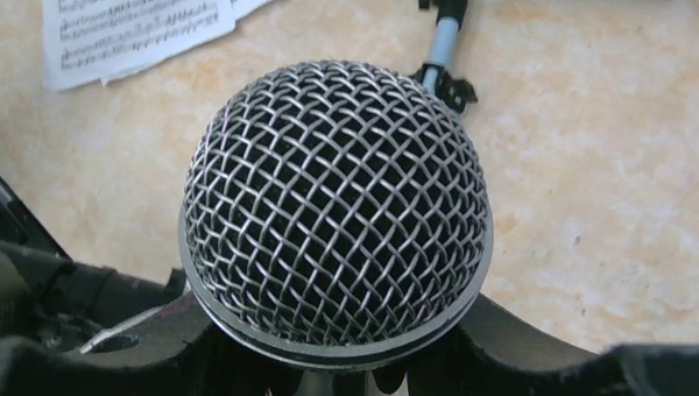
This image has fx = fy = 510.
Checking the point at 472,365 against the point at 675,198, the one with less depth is the point at 472,365.
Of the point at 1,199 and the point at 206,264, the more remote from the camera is the point at 1,199.
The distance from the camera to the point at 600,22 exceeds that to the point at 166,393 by three hundred ninety-five millimetres.
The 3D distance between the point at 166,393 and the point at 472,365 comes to thirty-six millimetres.
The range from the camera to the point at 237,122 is eighty-three millimetres.
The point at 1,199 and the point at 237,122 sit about five hundred twenty-seven millimetres from each other.
